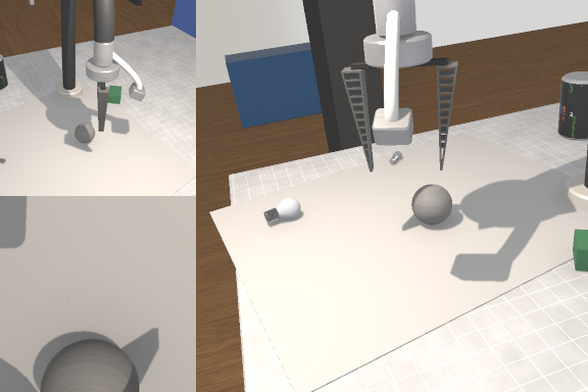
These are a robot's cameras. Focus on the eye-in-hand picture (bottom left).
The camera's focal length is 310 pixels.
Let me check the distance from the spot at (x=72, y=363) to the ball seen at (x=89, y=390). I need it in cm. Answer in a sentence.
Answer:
The 3D distance between the spot at (x=72, y=363) and the ball seen at (x=89, y=390) comes to 1.7 cm.
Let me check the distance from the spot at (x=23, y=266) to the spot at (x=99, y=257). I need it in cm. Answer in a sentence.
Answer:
The 3D distance between the spot at (x=23, y=266) and the spot at (x=99, y=257) comes to 4.4 cm.
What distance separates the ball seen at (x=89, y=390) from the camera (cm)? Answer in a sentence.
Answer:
The range from the camera to the ball seen at (x=89, y=390) is 15.0 cm.
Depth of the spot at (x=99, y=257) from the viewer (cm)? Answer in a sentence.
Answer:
From where the picture was taken, the spot at (x=99, y=257) is about 17.6 cm away.
